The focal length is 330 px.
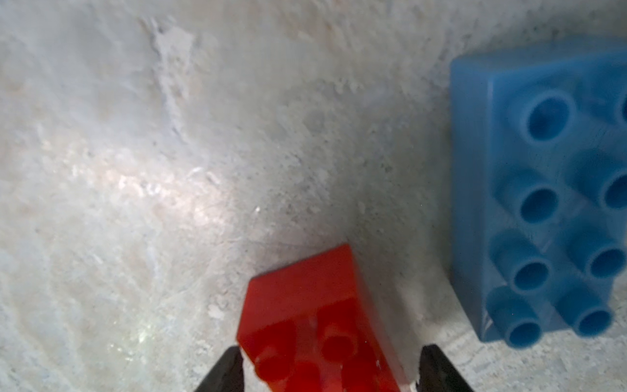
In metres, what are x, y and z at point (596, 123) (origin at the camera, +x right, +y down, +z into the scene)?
(0.053, -0.013, 0.059)

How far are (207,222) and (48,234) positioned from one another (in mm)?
42

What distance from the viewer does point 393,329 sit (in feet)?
0.346

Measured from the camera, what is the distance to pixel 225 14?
6.7 cm

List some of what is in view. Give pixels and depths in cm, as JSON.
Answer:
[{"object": "red oblong brick", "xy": [330, 357], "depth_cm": 7.9}, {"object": "blue oblong brick", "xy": [557, 191], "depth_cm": 6.0}]

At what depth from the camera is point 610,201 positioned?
2.43 inches

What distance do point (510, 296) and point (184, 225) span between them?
82 mm

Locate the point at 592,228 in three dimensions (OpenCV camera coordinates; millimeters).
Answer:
(59, 6, 68)

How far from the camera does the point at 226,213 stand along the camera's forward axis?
8.7cm

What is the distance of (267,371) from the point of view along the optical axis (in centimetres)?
8.1

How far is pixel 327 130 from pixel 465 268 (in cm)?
4.8

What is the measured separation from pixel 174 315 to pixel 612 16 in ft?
0.434

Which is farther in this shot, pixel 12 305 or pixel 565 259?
pixel 12 305

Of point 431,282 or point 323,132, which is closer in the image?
point 323,132

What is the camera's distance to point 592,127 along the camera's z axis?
0.193 feet

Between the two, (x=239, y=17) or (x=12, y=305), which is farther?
(x=12, y=305)

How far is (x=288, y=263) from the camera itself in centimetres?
9.4

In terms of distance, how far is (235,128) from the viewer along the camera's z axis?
7.7cm
